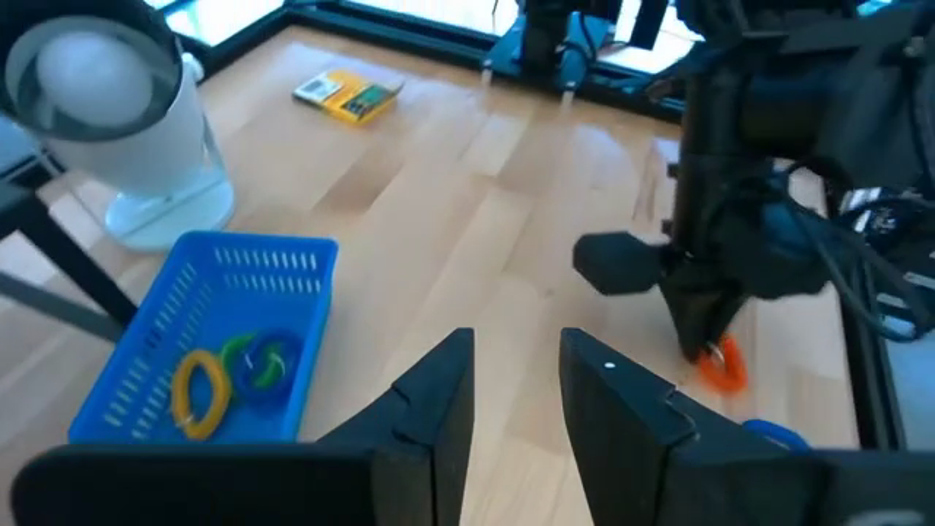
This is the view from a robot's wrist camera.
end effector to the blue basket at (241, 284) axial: 9.6 in
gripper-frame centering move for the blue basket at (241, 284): left: 7.5 in, then down: 3.2 in
